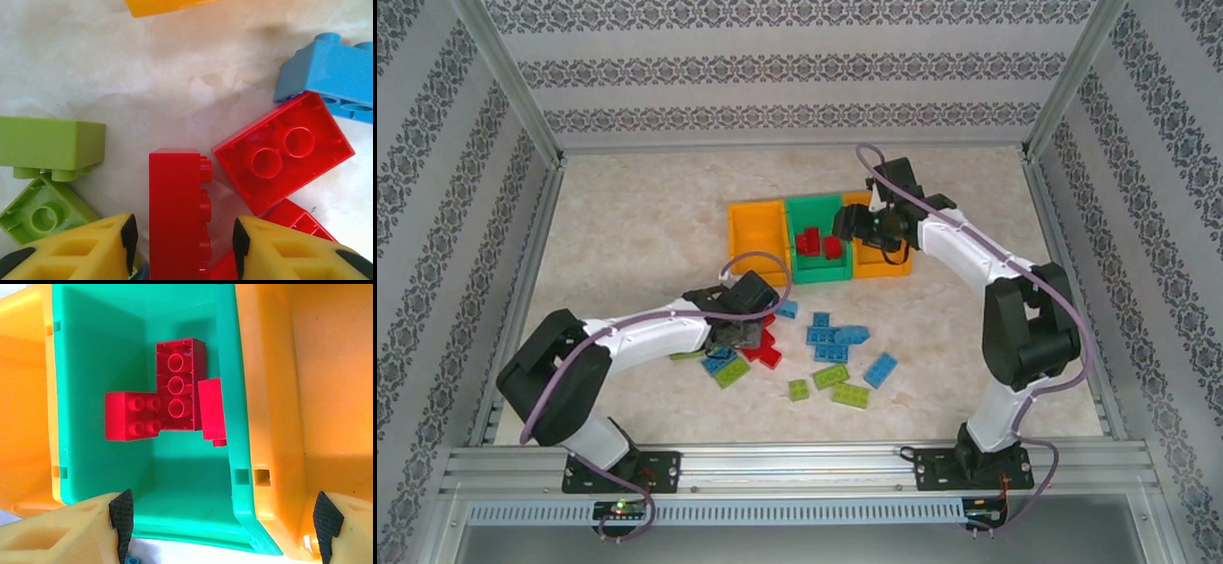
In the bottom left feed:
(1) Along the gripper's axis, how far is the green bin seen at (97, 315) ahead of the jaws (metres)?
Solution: approximately 0.134 m
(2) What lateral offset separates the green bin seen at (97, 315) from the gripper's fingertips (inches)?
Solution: left 3.3 in
